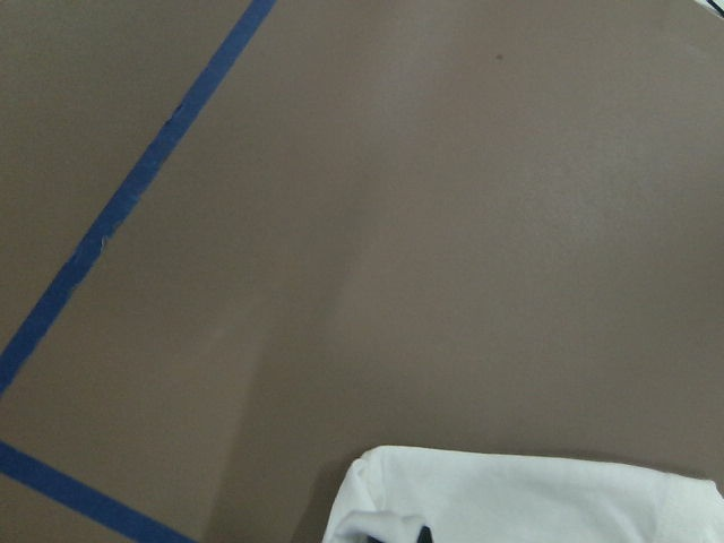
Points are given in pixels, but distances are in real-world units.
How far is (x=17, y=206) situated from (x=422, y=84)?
0.200 meters

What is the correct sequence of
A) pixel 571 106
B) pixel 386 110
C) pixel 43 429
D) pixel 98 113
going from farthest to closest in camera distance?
pixel 571 106 → pixel 386 110 → pixel 98 113 → pixel 43 429

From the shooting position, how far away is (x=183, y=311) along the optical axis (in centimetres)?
23.1

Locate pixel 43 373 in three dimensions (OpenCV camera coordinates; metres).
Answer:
(-0.131, 0.041, 0.215)

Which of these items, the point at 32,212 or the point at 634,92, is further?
the point at 634,92

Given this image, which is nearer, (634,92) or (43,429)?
(43,429)

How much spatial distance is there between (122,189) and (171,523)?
5.67 inches

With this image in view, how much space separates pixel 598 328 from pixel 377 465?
0.135 m

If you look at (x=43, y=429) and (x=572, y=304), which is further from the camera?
(x=572, y=304)

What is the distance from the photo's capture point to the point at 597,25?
1.020 ft

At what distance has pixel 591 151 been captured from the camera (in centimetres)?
29.3

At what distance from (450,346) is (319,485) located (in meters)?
0.088

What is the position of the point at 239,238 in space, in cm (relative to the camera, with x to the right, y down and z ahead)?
(-5.7, -1.7, 24.2)

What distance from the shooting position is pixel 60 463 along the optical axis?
210 mm

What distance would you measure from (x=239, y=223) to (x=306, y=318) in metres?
0.054

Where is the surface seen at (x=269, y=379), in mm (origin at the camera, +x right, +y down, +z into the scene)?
(-41, 47, 234)

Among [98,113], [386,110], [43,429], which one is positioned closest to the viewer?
[43,429]

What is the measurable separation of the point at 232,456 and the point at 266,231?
101 mm

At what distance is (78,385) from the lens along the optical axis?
217 mm

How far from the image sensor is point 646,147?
302 mm

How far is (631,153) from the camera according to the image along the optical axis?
0.299 m

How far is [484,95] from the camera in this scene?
0.935ft

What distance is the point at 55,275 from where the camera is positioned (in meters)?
0.222
